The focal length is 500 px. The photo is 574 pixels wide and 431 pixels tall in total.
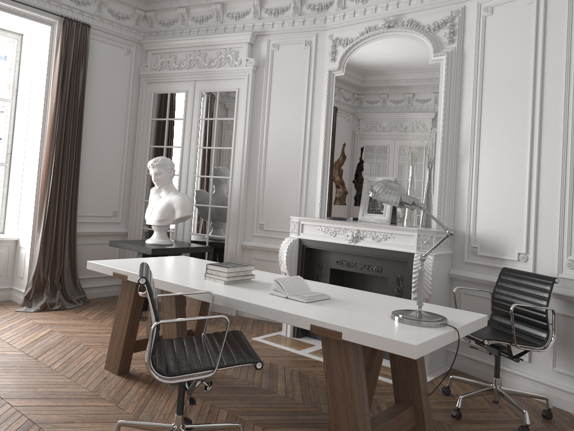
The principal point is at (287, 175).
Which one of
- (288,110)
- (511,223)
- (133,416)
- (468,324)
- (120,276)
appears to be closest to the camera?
(468,324)

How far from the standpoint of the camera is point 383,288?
4.57 m

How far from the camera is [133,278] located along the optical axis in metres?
3.30

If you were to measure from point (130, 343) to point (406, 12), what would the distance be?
3708mm

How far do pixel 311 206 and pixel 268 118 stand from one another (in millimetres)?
1105

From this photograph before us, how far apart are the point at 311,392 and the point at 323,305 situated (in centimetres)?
107

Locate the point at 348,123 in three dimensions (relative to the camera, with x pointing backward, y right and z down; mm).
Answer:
(-4962, 620, -515)

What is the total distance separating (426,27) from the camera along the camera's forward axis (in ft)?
14.7

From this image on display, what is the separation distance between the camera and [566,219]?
349cm

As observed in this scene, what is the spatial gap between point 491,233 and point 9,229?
16.6 feet

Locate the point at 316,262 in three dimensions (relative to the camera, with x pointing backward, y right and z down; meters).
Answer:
(-4.76, 0.28, 0.84)

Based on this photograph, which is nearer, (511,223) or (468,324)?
(468,324)

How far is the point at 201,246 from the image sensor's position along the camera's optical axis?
5225 mm

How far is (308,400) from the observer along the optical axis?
3.24 m

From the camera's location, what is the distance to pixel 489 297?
390 centimetres

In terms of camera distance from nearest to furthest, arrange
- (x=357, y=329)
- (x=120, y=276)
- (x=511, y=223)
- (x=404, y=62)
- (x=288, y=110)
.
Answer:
(x=357, y=329), (x=120, y=276), (x=511, y=223), (x=404, y=62), (x=288, y=110)

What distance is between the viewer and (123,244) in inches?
199

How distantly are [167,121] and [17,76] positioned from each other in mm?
1777

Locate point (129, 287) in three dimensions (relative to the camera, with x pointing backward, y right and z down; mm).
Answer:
(-3451, -1095, 778)

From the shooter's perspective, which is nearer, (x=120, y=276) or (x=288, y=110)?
(x=120, y=276)

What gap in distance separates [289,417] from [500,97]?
287 cm

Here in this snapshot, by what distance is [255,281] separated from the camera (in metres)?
3.28

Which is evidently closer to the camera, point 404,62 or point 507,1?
point 507,1
